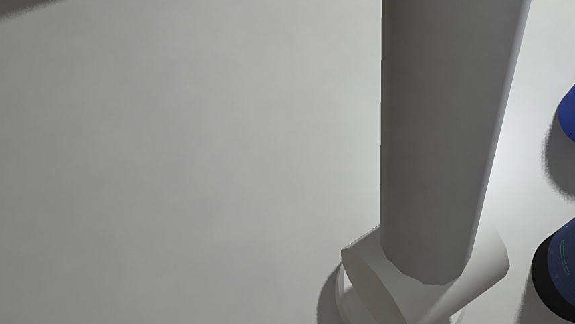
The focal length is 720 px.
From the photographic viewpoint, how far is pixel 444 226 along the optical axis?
44.3cm

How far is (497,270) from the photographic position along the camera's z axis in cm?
53.4

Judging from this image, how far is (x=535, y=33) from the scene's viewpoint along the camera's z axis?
2.532 feet

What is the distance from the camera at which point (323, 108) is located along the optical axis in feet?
2.39

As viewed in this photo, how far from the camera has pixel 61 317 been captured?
2.096 ft

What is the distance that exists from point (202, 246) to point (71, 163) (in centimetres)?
15.1

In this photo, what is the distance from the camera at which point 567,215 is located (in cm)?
69.5

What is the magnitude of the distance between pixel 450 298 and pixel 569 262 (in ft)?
0.44

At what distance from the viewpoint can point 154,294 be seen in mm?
650

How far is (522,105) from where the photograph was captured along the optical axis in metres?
0.74

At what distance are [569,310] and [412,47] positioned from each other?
0.41 meters

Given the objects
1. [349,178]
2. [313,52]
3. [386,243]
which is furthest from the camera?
[313,52]

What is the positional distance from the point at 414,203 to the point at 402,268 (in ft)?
0.30

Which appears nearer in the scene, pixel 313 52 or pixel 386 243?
pixel 386 243

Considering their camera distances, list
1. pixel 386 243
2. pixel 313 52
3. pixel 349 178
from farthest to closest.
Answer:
pixel 313 52 > pixel 349 178 > pixel 386 243

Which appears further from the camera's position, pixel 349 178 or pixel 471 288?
pixel 349 178

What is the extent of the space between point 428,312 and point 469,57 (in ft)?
0.82

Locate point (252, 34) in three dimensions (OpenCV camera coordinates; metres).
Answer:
(-0.037, -0.133, 0.756)

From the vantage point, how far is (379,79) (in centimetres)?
74.3

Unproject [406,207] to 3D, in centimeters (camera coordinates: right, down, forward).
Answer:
(7.2, 2.8, 43.5)

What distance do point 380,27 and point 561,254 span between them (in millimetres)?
302

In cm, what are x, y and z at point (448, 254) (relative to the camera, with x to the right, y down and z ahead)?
(10.6, 6.0, 47.4)
